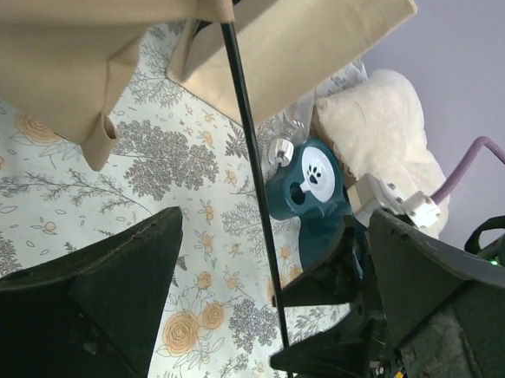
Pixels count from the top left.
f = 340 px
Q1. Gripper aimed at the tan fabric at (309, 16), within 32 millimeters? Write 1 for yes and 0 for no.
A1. 0

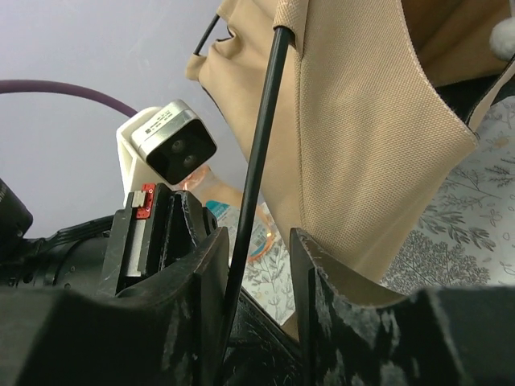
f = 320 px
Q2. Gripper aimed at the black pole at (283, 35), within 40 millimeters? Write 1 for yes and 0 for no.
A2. 0

